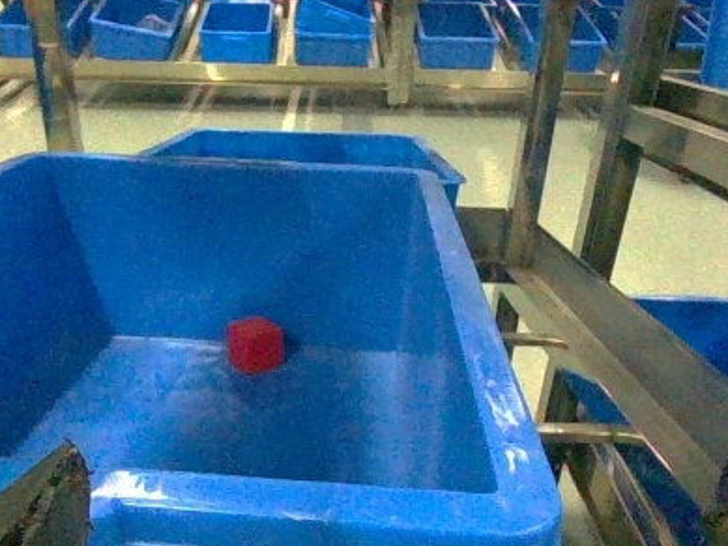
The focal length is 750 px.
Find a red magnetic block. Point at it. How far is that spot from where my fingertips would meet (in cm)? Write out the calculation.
Where the fingertips would meet: at (402, 471), depth: about 10.1 cm
Red magnetic block: at (255, 337), depth: about 63.3 cm
Forward = object depth - fingertip depth = 63.3 - 10.1 = 53.2 cm
Right of the fingertips: about -7.7 cm
Down from the fingertips: about 0.7 cm
Distance = sqrt(forward^2 + right^2 + down^2) = sqrt(53.2^2 + (-7.7)^2 + 0.7^2) = 53.8 cm
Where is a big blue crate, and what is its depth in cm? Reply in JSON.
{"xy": [313, 524], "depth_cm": 19.3}
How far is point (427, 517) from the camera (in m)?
0.195
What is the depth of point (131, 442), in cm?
54.0
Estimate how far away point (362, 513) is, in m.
0.194
